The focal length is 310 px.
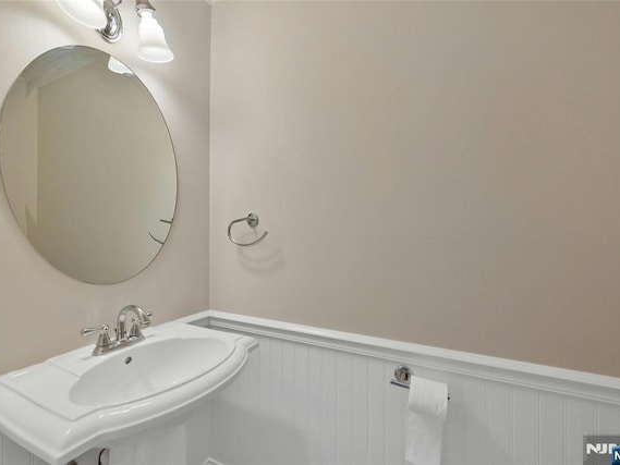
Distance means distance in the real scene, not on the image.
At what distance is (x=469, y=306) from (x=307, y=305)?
0.59 m

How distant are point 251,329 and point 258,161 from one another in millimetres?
742

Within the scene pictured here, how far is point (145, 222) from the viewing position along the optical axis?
47.1 inches

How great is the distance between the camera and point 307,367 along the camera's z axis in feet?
4.13

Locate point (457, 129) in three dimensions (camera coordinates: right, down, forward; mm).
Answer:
(485, -341, 1029)

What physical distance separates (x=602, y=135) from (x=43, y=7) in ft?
5.41

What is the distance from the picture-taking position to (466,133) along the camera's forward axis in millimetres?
1019

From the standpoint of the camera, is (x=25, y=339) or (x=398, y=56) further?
(x=398, y=56)

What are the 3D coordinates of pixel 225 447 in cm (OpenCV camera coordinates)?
(-40, 101, 144)

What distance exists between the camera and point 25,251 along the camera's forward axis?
87 cm

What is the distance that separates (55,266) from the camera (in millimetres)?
931

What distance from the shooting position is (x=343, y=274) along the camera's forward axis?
1.20m

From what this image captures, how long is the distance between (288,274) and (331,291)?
7.9 inches

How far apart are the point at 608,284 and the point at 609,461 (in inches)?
19.6

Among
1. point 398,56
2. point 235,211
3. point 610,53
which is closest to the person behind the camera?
point 610,53

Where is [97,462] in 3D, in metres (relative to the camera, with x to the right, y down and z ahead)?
(-0.59, 0.63, 0.84)

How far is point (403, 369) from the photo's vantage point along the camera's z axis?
1097 mm

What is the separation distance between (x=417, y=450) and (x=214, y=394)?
0.69 meters

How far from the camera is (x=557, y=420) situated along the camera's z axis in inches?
36.9

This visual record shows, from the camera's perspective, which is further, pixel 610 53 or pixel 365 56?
pixel 365 56

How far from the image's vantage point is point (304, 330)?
4.10ft

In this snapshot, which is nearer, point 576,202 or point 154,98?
point 576,202

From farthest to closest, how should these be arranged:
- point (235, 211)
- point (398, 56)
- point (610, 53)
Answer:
point (235, 211)
point (398, 56)
point (610, 53)
